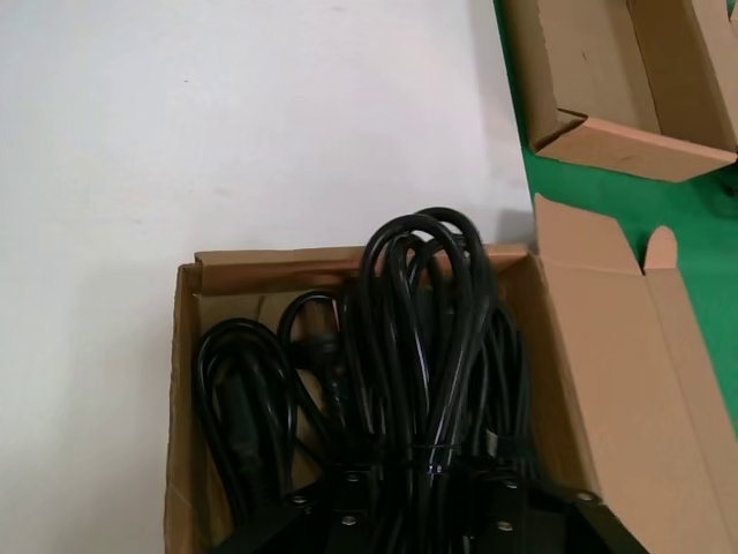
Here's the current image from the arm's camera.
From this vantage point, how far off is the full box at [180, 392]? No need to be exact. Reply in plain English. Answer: The depth at the full box at [180, 392] is 0.18 meters.
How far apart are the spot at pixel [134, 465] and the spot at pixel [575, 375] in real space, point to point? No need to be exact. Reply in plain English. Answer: From the spot at pixel [134, 465] to the spot at pixel [575, 375] it is 0.26 meters.
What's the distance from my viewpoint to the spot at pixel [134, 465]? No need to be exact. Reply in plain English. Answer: The spot at pixel [134, 465] has a depth from the camera of 0.21 meters.
